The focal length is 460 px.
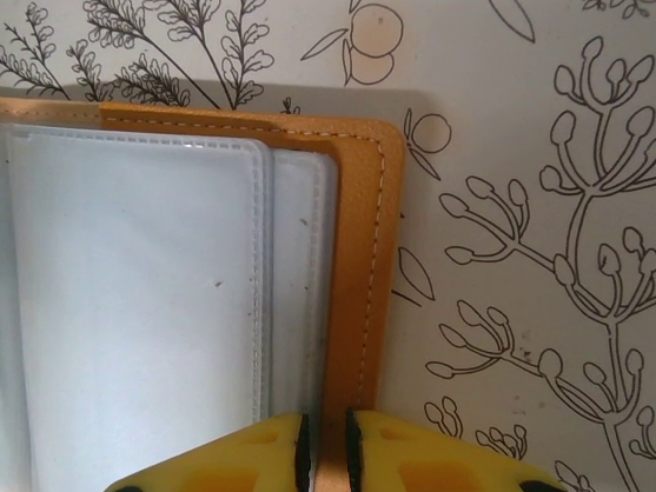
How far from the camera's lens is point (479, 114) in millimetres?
80

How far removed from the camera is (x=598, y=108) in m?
0.075

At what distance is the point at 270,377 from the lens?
8.7 centimetres

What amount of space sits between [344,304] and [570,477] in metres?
0.055

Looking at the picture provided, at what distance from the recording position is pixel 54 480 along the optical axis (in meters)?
0.106

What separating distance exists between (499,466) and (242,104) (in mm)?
77

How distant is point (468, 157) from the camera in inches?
3.20

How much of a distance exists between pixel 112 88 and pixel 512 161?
8.0cm

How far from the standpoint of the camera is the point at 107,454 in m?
0.099

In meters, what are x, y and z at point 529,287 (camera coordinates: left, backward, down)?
(-0.036, -0.083, 0.008)

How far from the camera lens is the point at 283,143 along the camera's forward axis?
8.2 centimetres

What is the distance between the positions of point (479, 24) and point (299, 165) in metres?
0.038

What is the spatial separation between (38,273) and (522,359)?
0.098 meters

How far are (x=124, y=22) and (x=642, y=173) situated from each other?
0.099m

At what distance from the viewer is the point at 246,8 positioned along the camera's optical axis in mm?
86

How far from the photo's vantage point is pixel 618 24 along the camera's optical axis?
7.3 cm

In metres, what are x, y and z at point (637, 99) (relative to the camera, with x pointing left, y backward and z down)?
(-0.049, -0.074, -0.023)

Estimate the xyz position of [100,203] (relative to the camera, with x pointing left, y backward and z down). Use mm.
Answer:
(43, -85, -8)
